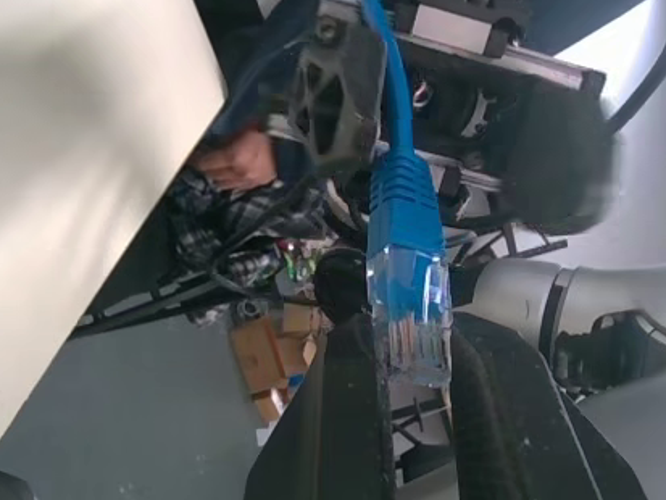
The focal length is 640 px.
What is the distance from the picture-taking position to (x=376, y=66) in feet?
0.430

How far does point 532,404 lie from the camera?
0.227 feet

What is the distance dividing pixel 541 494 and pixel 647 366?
0.273 meters

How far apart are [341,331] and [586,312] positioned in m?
0.264

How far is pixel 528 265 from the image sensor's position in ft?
1.117

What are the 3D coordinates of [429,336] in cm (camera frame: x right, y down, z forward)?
(1.4, 1.2, 8.9)

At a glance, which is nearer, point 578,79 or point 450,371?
point 450,371

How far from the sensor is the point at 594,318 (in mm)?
316

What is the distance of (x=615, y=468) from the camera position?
0.067 metres

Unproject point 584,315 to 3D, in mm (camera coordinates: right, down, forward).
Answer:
(129, 34, 319)

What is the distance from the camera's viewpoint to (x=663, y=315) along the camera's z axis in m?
0.297

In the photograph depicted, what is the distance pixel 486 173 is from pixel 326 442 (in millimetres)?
138

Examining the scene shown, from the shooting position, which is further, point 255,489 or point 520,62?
point 520,62

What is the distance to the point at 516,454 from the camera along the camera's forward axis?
0.062m

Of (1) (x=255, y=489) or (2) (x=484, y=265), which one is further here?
(2) (x=484, y=265)

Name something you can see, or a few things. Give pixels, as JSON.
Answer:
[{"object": "cable", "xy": [403, 284]}]

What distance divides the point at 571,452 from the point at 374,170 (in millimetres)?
77

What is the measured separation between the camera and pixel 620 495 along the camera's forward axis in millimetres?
63
